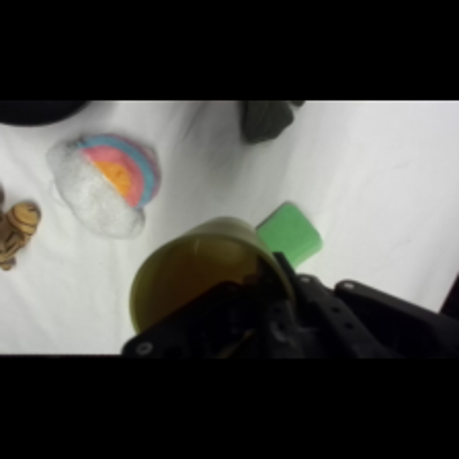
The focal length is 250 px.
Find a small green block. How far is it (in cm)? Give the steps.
Position in the image: (289, 232)
Edge pixels: (272, 214), (307, 257)
Size in pixels = √((307 - 272)² + (257 - 214)²) = 55 px
True size ≈ 8.0 cm
Depth = focal length × true size / size in pixels = 250 × 8.0 / 55 = 36.4 cm
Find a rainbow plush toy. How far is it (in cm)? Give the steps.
Position in the image: (107, 183)
Edge pixels: (103, 134), (103, 234)
Size in pixels = 234 - 134 = 100 px
True size ≈ 11.0 cm
Depth = focal length × true size / size in pixels = 250 × 11.0 / 100 = 27.5 cm
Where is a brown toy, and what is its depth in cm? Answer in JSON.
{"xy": [17, 232], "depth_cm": 30.2}
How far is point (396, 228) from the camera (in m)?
0.425
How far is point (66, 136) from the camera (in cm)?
29.2
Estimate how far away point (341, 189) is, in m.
0.381
